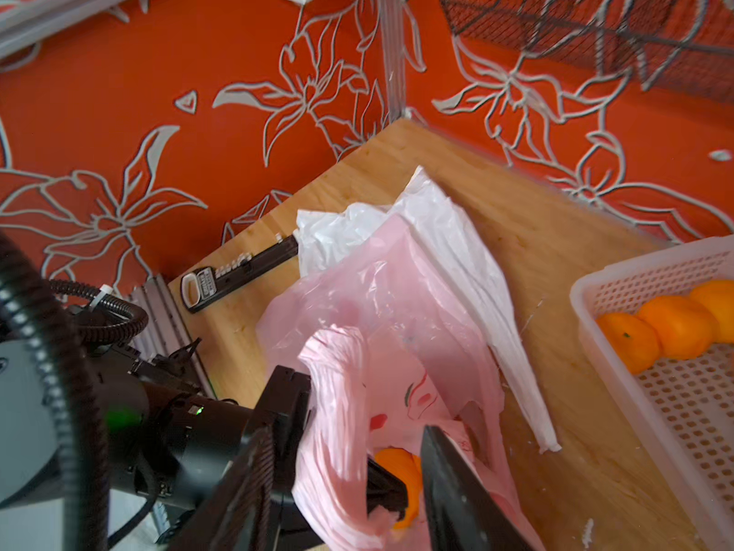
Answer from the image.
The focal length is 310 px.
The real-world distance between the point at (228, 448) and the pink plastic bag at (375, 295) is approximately 353 mm.
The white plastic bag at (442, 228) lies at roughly 537 mm from the camera.
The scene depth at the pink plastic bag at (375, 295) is 514 mm.
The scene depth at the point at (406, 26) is 713 mm.
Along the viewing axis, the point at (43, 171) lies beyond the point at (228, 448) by 273 mm.
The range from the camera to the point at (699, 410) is 410 mm.
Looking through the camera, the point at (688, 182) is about 497 mm away.
